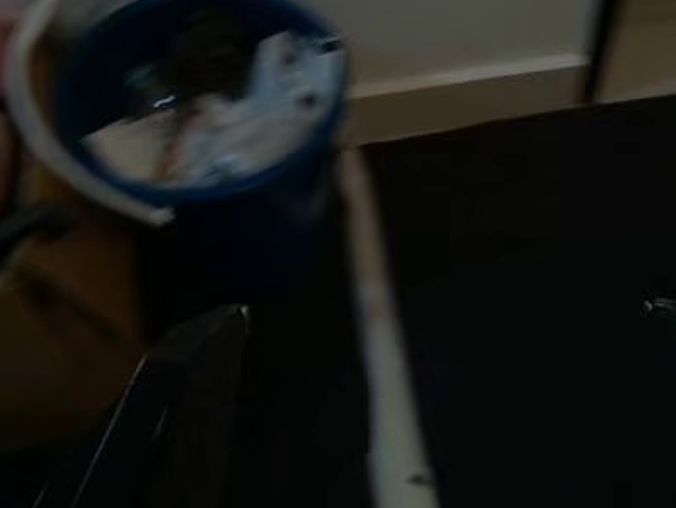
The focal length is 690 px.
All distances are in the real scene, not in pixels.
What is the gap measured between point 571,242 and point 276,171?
0.44 metres

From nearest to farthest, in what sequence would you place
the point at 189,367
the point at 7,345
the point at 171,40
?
the point at 189,367, the point at 7,345, the point at 171,40

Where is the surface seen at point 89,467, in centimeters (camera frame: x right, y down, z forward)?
(-2.5, 2.2, 7.4)

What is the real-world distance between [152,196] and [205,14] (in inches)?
9.72

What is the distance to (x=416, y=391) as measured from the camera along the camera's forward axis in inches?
33.02

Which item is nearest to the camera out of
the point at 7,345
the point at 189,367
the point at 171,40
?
the point at 189,367

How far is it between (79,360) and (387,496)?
358mm

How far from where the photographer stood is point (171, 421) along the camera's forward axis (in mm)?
79

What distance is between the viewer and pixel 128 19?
796 mm

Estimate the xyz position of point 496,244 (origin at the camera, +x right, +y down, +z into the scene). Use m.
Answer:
(0.214, -0.012, 0.926)

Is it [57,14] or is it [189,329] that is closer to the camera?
[189,329]

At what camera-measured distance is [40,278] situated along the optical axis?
0.65 meters

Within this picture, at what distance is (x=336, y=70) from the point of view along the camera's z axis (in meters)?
0.74

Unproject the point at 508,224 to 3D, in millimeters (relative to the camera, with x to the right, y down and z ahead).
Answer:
(234, -41, 939)

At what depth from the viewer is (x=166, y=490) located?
75 mm

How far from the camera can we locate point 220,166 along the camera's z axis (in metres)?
0.71

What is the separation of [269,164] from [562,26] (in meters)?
0.51

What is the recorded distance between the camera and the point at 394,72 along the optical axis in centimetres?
97.3

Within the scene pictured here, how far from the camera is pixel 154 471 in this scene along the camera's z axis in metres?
0.07

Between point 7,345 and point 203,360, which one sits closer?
point 203,360

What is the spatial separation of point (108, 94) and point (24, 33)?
10.8cm

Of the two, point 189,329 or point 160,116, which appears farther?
point 160,116

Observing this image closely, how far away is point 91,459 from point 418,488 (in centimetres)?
75.3
